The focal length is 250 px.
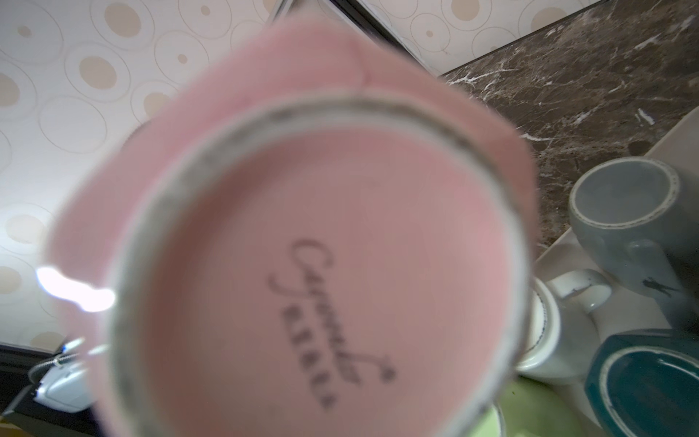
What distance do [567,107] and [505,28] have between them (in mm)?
276

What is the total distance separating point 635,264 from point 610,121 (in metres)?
0.21

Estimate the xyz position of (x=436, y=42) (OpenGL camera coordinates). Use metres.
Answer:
(0.217, 0.409, -0.614)

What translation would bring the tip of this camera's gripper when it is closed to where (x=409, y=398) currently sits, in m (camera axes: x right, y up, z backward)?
(0.017, 0.004, 0.028)

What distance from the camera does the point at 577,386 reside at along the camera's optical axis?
0.22 meters

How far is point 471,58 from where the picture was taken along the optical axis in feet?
1.95

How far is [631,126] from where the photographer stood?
265mm

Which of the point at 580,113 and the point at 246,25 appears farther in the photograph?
the point at 246,25

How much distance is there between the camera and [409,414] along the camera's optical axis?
0.211 feet

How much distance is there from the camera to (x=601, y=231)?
0.558 feet

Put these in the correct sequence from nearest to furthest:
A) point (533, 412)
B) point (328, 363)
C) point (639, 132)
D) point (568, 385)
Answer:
point (328, 363) < point (533, 412) < point (568, 385) < point (639, 132)

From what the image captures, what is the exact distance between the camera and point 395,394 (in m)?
0.07

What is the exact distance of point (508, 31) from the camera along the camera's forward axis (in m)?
0.50

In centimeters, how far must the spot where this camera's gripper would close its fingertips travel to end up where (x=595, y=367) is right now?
15.1

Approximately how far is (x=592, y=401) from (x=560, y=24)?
0.52 m

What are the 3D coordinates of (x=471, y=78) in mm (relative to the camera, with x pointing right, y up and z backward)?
(272, 289, -546)

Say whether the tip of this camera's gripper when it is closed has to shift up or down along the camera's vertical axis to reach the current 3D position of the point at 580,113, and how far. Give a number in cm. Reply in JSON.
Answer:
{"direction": "up", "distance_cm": 17.6}

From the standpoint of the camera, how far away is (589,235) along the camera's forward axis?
181 mm

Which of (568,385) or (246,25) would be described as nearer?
(568,385)

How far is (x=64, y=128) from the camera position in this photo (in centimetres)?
49.0

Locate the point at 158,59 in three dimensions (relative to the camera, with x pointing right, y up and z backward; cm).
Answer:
(-41.0, 31.6, -52.3)

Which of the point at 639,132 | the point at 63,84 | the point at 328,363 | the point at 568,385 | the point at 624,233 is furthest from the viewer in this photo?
the point at 63,84

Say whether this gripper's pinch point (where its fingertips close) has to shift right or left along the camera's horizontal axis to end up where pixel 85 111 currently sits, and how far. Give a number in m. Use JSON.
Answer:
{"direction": "left", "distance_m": 0.538}

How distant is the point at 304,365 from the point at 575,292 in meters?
0.24

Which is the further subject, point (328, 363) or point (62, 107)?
point (62, 107)

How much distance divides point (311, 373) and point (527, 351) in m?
0.20

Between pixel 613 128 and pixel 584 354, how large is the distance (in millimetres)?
238
